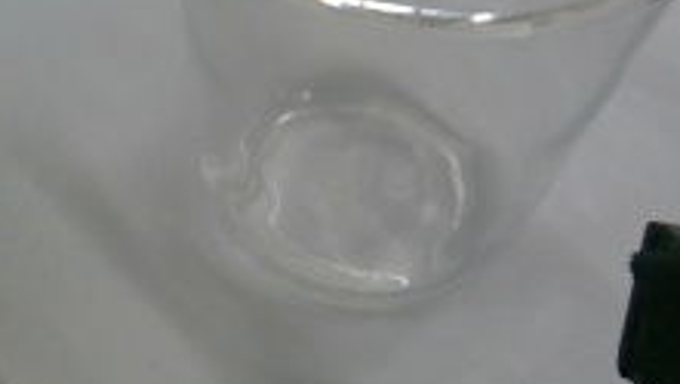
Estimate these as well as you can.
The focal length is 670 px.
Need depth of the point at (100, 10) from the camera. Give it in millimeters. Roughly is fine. 214
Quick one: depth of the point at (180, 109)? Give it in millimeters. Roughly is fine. 192
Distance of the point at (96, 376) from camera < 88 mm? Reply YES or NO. NO.
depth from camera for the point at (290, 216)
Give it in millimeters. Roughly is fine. 174
